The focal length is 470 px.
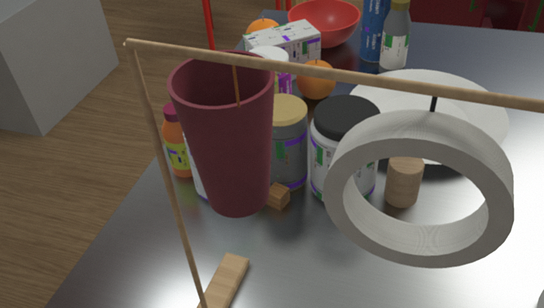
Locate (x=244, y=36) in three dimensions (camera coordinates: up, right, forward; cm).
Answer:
(20.5, -4.9, 80.9)

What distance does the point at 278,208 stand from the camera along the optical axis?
0.609m

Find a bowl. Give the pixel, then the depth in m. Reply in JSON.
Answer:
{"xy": [328, 19], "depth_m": 0.968}

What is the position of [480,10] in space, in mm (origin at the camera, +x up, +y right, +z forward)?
(535, 779, 1737)

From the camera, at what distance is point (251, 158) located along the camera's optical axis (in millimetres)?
321

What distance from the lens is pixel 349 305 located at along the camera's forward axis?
1.656 ft

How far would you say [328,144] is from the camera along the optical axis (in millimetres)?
543

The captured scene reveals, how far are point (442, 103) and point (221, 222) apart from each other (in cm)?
41.3

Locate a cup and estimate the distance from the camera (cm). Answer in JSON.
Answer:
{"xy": [227, 130], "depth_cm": 29.5}

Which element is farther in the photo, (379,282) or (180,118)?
(379,282)

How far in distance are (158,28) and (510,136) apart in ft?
7.472

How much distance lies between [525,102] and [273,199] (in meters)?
0.416

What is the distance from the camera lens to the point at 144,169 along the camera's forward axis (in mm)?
1759

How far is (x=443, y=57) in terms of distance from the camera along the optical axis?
2.854 feet

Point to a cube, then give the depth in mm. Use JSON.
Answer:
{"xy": [278, 196], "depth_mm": 599}

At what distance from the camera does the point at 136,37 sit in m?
2.561

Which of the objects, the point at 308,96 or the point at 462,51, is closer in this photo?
the point at 308,96

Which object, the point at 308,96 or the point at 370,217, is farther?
the point at 308,96

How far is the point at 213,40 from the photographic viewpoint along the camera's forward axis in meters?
2.220

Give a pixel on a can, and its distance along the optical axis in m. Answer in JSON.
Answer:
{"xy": [289, 142], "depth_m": 0.573}

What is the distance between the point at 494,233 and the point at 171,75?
0.218 m
